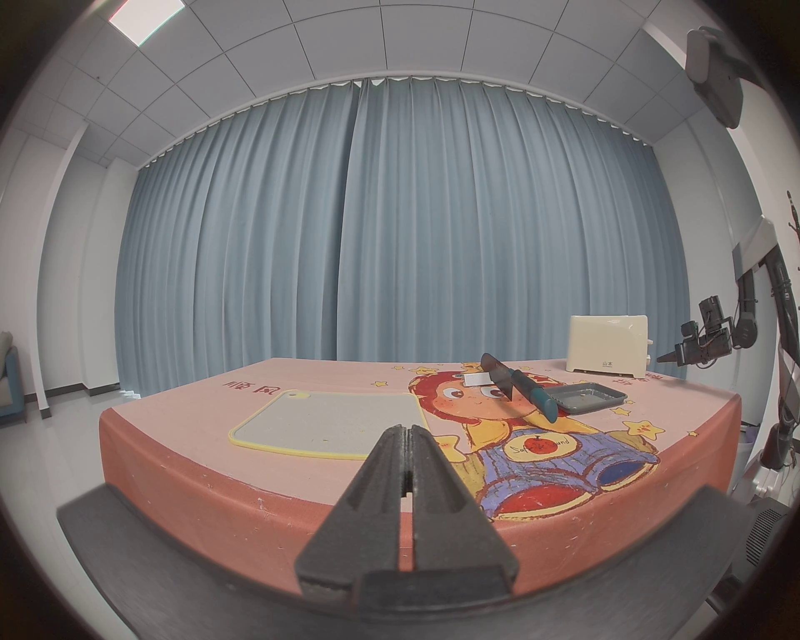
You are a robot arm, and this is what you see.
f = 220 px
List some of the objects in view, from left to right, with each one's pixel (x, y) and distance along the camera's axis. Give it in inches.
- small white box: [477, 379]; 17.5 in
- knife with teal handle: [505, 378]; 14.3 in
- dark gray tray: [582, 398]; 12.0 in

